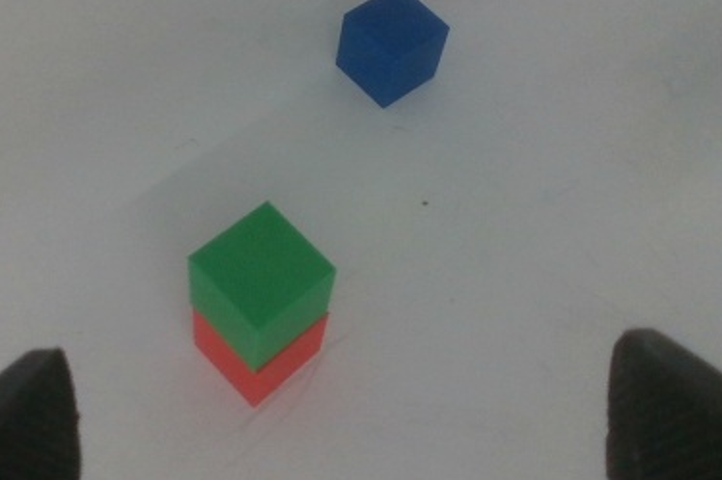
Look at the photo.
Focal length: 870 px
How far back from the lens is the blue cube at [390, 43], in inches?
From the lens, the blue cube at [390, 43] is about 22.5 in away.
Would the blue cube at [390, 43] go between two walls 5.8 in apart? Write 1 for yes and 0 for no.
1
